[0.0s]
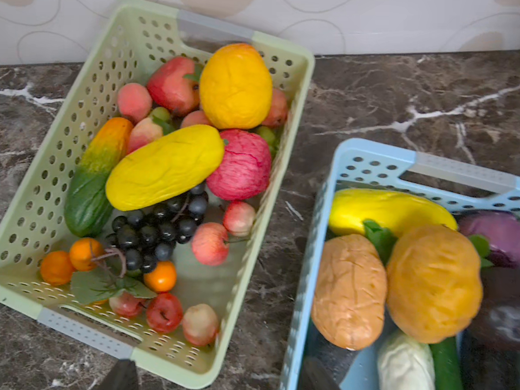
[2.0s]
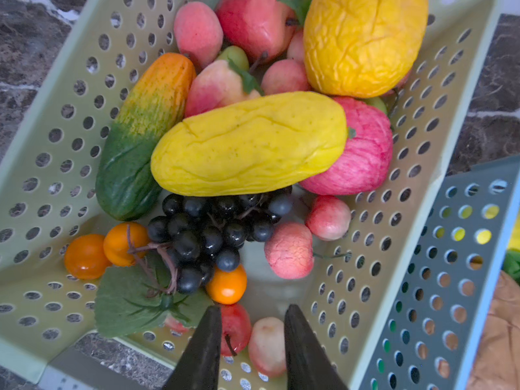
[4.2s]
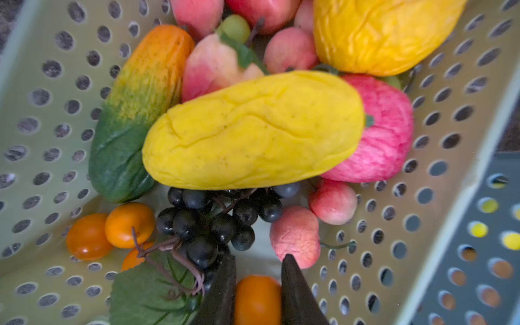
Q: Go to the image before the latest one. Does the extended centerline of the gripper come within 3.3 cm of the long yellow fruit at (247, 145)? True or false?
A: False.
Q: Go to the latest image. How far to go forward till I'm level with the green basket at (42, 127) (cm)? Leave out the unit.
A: 3.7
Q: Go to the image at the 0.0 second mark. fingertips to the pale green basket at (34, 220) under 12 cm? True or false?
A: False.
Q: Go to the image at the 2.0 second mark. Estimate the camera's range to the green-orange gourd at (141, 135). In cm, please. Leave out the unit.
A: 14.9
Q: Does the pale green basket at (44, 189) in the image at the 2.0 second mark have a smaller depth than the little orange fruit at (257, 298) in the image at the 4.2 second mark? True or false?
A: False.
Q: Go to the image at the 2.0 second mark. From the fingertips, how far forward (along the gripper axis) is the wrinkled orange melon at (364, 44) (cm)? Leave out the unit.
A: 7.8
